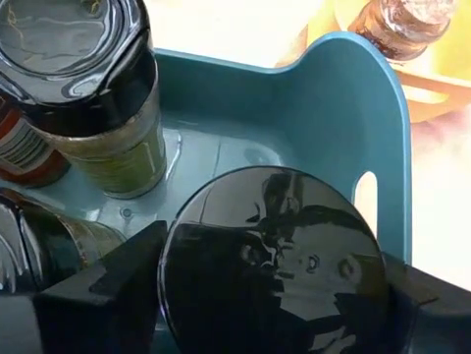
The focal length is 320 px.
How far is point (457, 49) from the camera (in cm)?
19.6
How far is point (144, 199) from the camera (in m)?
0.18
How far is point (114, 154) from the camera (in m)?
0.10
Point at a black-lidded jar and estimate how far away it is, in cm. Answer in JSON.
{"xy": [271, 261], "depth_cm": 6.0}
